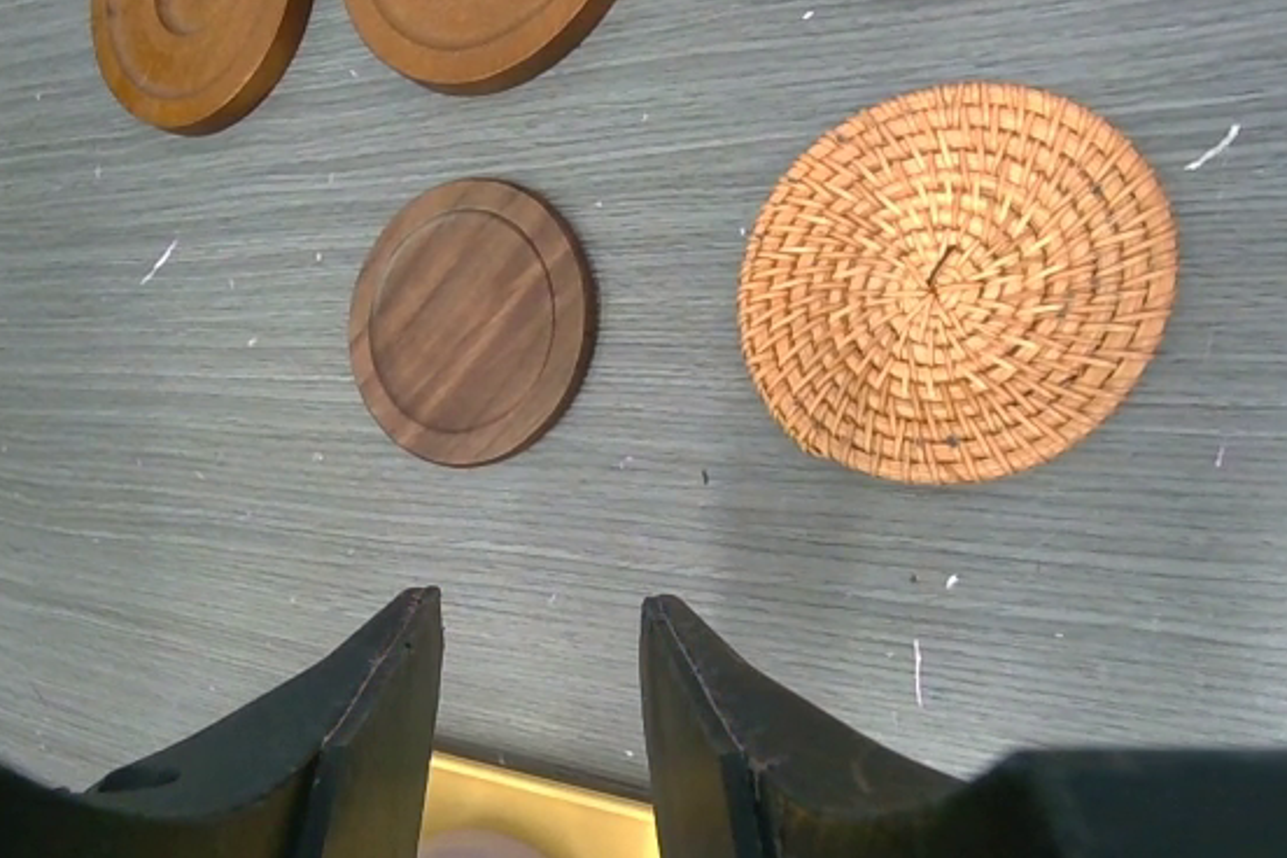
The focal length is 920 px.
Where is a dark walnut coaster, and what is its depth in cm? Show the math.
Pixel: (474, 304)
Opposite edges: (473, 180), (473, 465)
Apparent size = 465 - 180 = 285 px
Physical size ≈ 8.8 cm
Distance = focal length * physical size / apparent size = 920 * 8.8 / 285 = 28.4 cm
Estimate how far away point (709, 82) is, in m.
0.254
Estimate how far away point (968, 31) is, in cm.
22.3
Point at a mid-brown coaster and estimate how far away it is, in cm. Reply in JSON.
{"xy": [462, 10], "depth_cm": 28.1}
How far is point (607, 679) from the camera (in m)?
0.273
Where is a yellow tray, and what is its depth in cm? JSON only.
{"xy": [598, 838], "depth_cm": 27.0}
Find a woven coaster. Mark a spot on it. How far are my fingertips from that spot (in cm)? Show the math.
Where the fingertips would meet: pixel (538, 610), depth ≈ 14.9 cm
Woven coaster: pixel (961, 269), depth ≈ 22.0 cm
Ahead = object depth - fingertip depth = 22.0 - 14.9 = 7.1 cm
Right of the fingertips ≈ 10.1 cm
Down from the fingertips ≈ -7.4 cm
Straight-line distance = sqrt(ahead^2 + right^2 + down^2) = sqrt(7.1^2 + 10.1^2 + (-7.4)^2) = 14.4 cm
